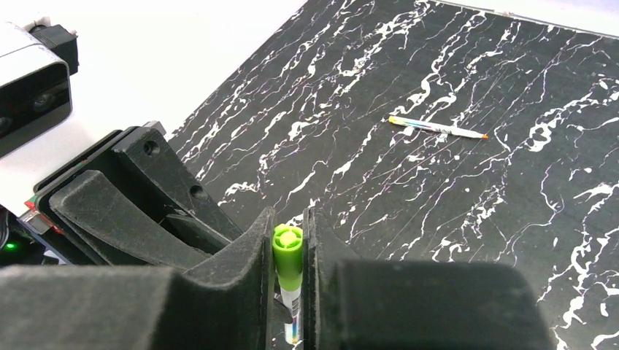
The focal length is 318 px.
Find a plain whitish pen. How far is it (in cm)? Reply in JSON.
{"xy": [436, 128], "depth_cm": 43.7}
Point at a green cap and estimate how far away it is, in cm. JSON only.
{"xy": [288, 251], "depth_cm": 11.2}
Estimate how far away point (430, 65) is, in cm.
50.4
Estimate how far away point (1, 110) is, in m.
0.115
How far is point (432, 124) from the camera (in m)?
0.441
